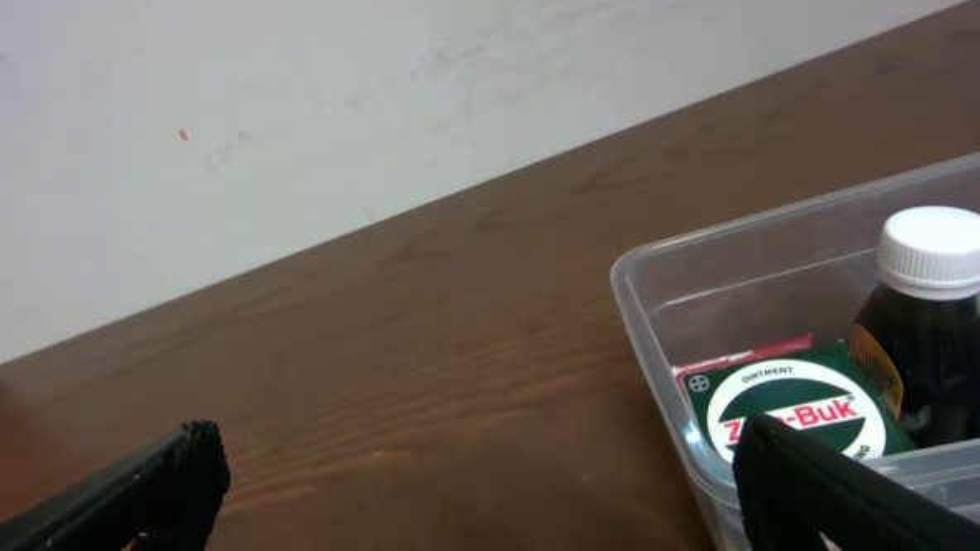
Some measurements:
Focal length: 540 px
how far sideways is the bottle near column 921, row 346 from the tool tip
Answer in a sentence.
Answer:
The lateral move that lines the hand up with the bottle near column 921, row 346 is 6.3 inches to the right.
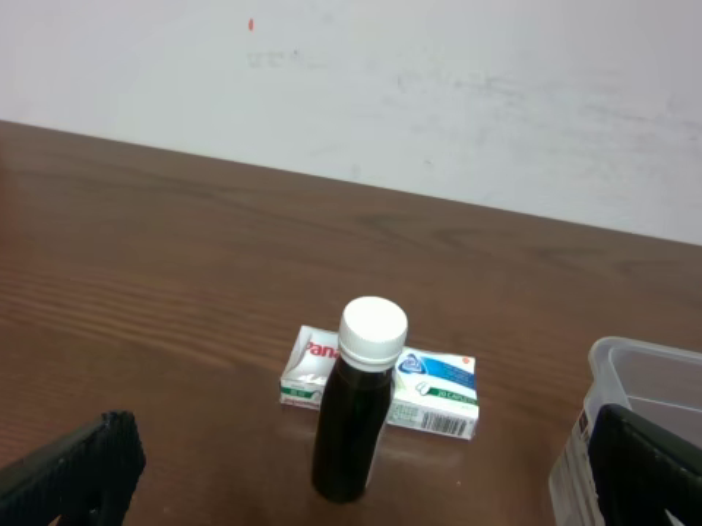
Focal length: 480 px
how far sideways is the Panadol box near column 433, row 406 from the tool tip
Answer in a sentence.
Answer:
The lateral move that lines the hand up with the Panadol box near column 433, row 406 is 1.9 inches to the right.
